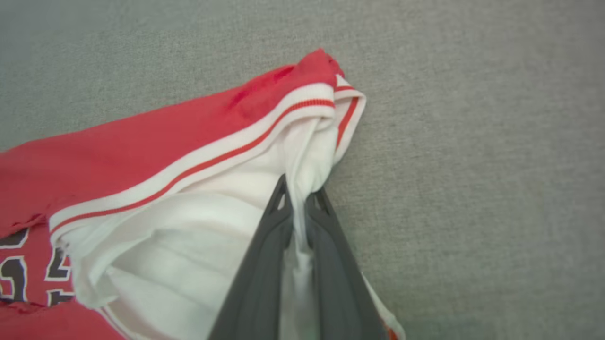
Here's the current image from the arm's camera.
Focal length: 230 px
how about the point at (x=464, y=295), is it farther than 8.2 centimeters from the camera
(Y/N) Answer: Y
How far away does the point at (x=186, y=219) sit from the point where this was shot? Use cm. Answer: The depth is 11.9 centimeters.
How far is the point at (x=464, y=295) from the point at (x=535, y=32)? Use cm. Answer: About 15.2 centimeters.
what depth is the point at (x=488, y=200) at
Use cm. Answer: Somewhere near 10.9 centimeters.
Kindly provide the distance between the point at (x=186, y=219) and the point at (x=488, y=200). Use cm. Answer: Somewhere around 15.1 centimeters.
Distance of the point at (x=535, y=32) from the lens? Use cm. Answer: 12.5 centimeters, roughly.
